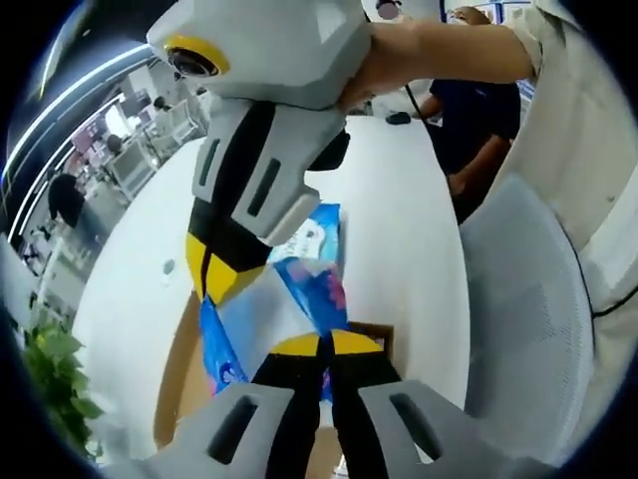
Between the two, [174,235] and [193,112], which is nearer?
[174,235]

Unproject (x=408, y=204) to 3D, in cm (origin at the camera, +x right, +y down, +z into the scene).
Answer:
(16.4, -6.8, 39.7)

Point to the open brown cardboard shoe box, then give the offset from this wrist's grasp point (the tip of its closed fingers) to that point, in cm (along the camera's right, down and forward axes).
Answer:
[176, 370], offset (-23.3, 15.9, 9.4)

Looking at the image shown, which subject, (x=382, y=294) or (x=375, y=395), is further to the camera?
(x=382, y=294)

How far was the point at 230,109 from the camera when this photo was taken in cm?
8.9

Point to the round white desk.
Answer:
(130, 269)

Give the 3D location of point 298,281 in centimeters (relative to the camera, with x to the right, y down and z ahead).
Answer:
(-1.5, 2.4, 11.4)

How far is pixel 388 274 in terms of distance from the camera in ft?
1.033

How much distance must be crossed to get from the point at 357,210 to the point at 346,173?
4.89 inches

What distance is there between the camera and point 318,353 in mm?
84

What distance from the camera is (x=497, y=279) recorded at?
240 millimetres

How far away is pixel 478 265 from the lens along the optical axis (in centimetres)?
29.1

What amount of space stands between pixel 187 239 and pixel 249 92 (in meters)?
0.089

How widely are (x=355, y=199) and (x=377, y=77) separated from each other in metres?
0.340

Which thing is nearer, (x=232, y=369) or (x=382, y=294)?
(x=232, y=369)

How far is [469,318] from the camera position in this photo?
0.247 m

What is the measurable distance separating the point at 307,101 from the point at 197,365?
14.06 inches

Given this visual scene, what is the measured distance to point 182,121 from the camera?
2073 millimetres

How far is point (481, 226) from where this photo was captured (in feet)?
0.971
